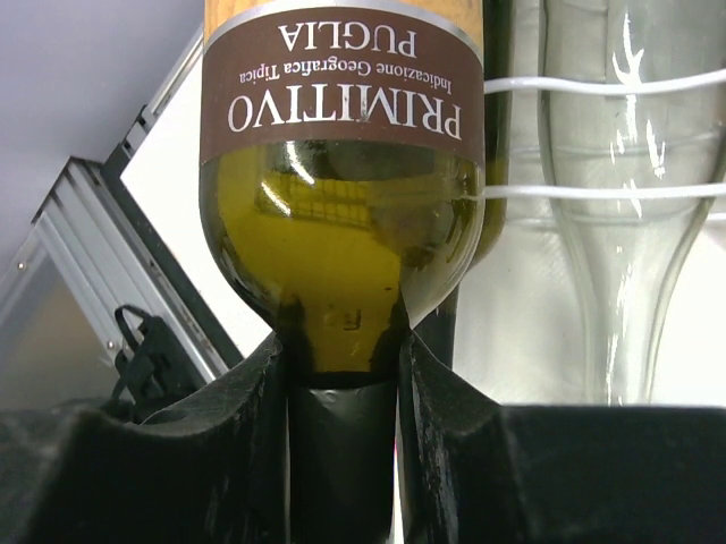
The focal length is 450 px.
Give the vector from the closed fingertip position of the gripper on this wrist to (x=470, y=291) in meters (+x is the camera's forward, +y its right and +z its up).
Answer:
(0.135, 0.072, 0.009)

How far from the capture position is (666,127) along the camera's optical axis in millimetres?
238

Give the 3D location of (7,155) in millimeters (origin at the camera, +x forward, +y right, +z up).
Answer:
(397, -324, 107)

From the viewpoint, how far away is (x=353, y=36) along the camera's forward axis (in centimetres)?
8.5

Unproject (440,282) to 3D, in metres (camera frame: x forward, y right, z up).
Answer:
(0.104, 0.017, -0.002)

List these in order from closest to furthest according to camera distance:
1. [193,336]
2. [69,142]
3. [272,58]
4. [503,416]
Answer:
[503,416], [272,58], [193,336], [69,142]

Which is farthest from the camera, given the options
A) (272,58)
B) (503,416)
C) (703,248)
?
(703,248)

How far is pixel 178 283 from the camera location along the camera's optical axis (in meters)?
0.40

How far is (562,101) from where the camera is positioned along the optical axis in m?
0.25

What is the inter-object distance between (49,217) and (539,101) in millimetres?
481

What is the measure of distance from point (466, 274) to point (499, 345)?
0.05 meters

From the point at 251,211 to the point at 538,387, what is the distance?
232 millimetres

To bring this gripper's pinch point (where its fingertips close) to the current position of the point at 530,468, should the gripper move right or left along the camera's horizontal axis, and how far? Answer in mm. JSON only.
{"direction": "right", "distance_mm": 20}

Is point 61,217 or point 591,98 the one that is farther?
point 61,217

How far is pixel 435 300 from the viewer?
0.11 m

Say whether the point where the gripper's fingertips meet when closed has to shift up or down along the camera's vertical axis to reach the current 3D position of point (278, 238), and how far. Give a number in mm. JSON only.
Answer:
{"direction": "up", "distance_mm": 27}

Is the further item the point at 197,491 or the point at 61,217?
the point at 61,217

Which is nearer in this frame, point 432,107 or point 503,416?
point 503,416

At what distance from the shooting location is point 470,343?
0.931 ft

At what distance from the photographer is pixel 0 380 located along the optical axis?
0.49 metres

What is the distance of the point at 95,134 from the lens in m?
0.43

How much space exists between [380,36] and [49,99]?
0.42m

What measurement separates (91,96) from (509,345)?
1.370 feet

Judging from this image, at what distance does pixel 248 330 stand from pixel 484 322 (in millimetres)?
185

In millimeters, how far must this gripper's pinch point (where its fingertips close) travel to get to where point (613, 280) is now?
172

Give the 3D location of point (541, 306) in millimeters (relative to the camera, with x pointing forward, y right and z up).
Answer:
(266, 105, -19)

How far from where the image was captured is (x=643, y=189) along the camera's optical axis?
0.797 feet
